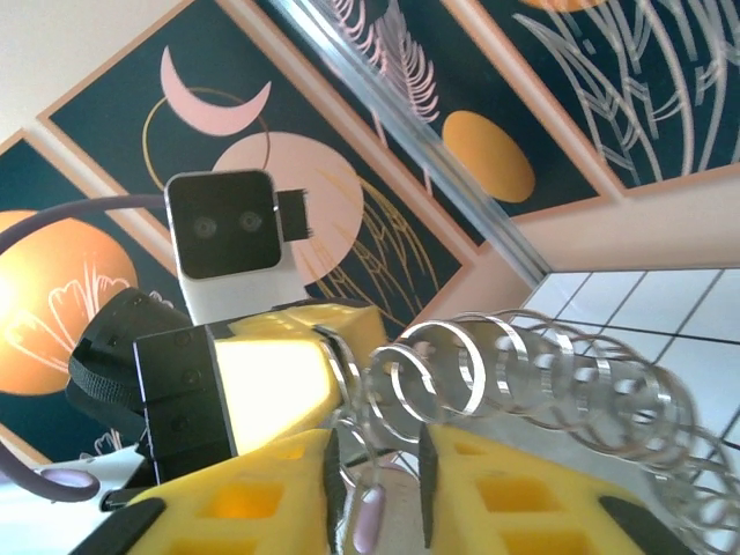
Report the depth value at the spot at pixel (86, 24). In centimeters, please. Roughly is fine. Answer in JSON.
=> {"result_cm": 66}
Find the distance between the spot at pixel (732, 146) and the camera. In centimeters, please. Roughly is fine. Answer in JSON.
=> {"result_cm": 42}
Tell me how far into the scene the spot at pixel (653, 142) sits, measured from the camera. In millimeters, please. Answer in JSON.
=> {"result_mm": 478}
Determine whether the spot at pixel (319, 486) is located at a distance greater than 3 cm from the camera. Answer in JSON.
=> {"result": true}
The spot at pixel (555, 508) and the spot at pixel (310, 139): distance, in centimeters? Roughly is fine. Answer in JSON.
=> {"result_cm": 75}
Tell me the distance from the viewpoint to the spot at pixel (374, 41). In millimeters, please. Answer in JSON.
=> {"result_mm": 690}
